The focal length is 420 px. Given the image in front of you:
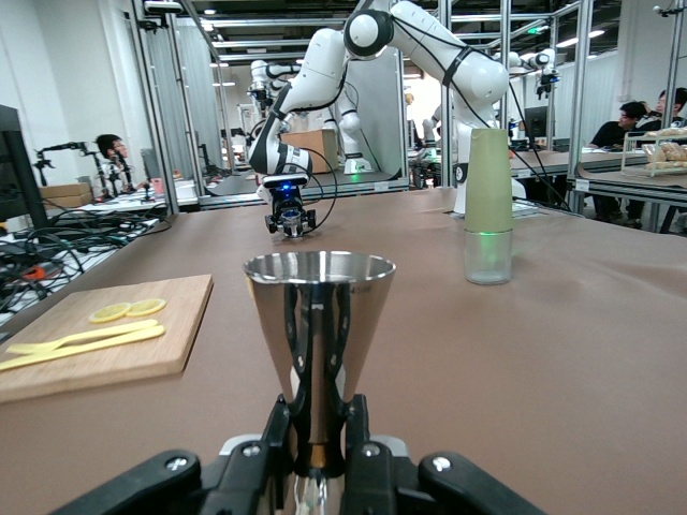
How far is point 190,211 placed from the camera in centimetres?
223.1

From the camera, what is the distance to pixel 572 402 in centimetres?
35.6

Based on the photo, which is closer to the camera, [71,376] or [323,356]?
[323,356]

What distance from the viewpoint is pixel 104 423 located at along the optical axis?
0.38 meters

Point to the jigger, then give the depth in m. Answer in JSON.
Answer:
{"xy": [318, 323], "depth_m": 0.109}

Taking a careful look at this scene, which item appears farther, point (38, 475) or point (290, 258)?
point (38, 475)

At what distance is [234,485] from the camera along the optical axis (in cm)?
9.8

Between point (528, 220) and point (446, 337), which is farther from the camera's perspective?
point (528, 220)

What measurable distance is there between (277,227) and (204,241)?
8.25 inches

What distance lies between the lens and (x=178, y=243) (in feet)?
3.75

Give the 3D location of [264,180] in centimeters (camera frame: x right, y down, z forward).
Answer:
(-20.5, -20.1, 103.2)

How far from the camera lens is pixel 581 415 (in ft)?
1.11

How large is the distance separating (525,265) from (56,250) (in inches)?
42.32

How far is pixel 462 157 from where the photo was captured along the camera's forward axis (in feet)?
3.69

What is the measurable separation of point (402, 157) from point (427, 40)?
1.49 m

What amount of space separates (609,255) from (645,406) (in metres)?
0.47

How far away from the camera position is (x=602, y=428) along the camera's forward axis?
0.32 meters

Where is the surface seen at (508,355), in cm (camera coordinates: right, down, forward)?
(17.1, 10.0, 44.1)
